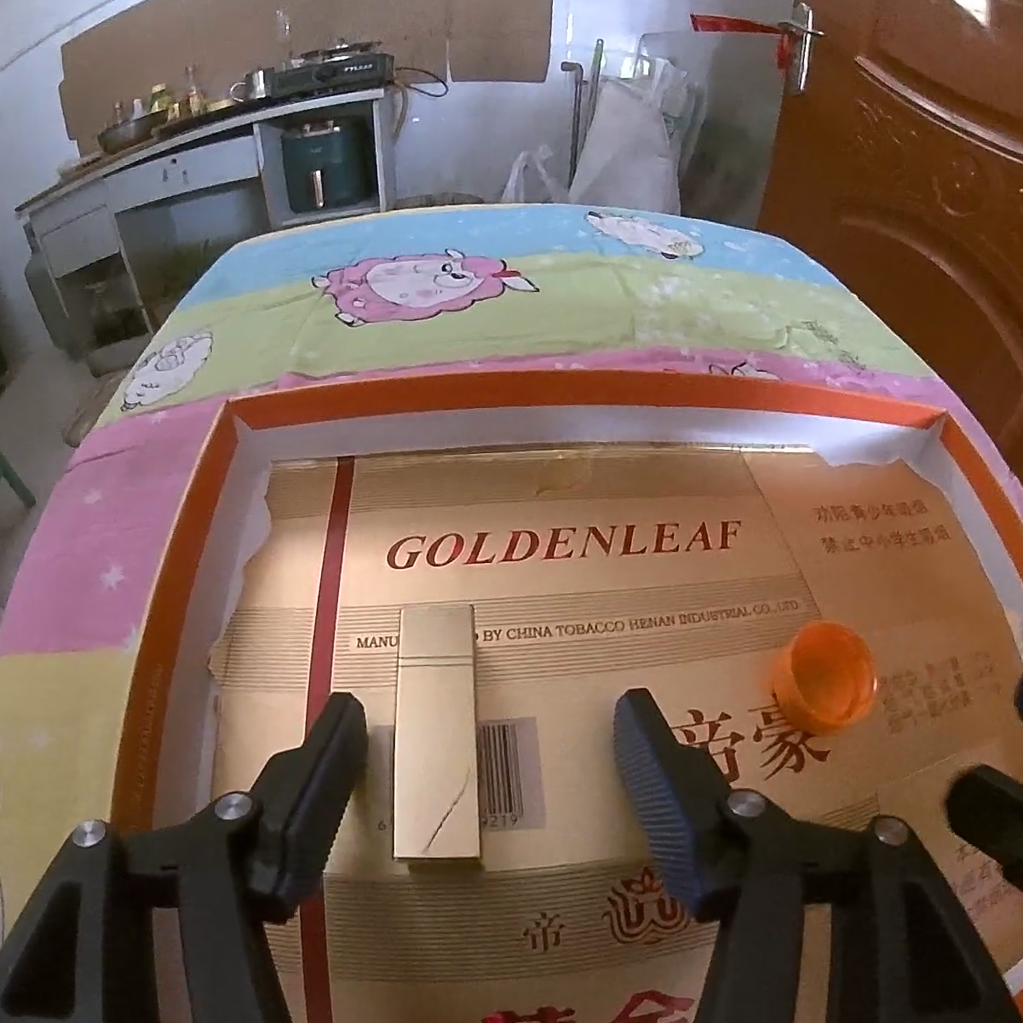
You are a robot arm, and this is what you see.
Query: Which direction, left or right, would you tug the orange bottle cap at (827, 673) to get it farther from the middle of the image?
[A] right [B] left
Result: A
Query: After a horizontal flip of the picture, would the orange bottle cap at (827, 673) sit further to the left or right than the slim gold rectangular block at (437, 739)?
[A] right [B] left
Result: B
